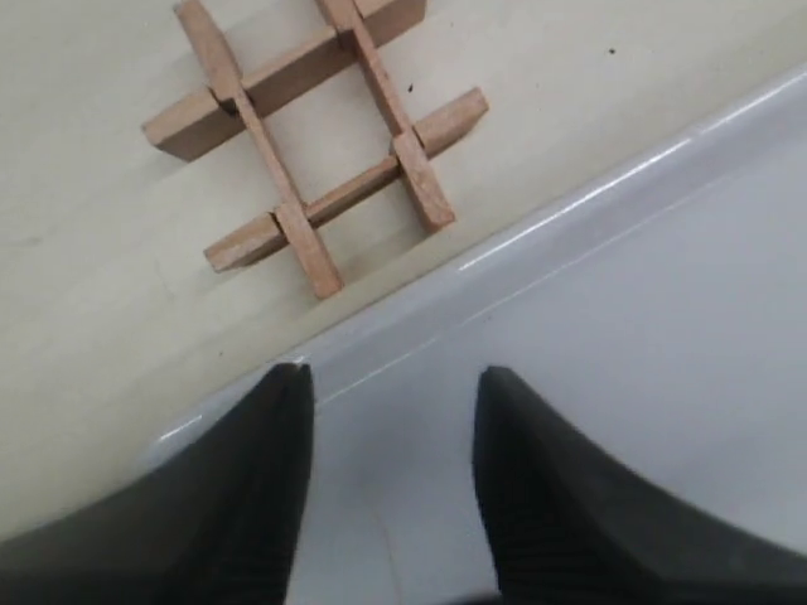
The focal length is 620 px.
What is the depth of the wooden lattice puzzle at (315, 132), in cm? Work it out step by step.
Physical size ≈ 6.0 cm
Edges: (315, 34), (315, 294)
Size in the image = 294 - 34 = 260 px
Depth = focal length × physical size / size in the image = 620 × 6.0 / 260 = 14.3 cm
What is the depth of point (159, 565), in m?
0.05
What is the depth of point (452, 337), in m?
0.17
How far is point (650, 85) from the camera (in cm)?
16.7
